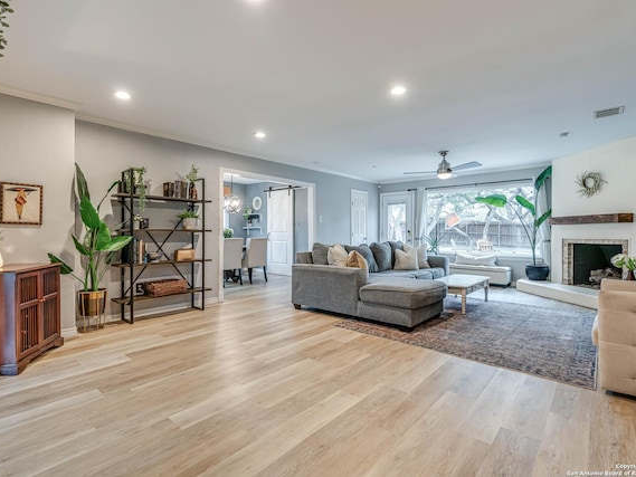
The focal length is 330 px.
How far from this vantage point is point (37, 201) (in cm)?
331

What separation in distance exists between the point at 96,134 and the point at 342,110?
10.0 feet

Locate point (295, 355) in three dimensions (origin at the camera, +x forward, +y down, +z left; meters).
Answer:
(3.05, 1.08, 0.21)

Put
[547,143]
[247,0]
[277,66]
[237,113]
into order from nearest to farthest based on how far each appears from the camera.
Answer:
1. [247,0]
2. [277,66]
3. [237,113]
4. [547,143]

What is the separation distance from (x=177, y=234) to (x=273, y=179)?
7.43ft

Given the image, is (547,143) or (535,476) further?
(547,143)

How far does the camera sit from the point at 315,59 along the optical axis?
2.70m

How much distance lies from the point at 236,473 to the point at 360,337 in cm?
222

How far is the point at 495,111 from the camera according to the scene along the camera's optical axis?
390cm

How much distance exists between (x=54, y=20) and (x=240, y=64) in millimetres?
1265

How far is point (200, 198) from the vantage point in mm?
5006

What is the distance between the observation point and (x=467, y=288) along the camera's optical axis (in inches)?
182

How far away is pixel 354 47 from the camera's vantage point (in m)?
2.53

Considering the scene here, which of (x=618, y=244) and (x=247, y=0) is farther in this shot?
(x=618, y=244)

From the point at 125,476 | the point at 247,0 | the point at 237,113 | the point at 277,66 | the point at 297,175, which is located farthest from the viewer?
the point at 297,175

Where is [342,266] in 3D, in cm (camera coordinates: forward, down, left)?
(468, 39, -34)

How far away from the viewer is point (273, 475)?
1545 millimetres

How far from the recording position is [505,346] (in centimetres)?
334

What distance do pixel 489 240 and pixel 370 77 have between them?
606 centimetres

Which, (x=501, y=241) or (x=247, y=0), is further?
(x=501, y=241)

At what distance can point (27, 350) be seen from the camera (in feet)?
9.00

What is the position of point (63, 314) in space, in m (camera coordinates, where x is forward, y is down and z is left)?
(3.50, 0.83, 2.78)

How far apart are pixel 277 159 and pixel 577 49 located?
4.62m
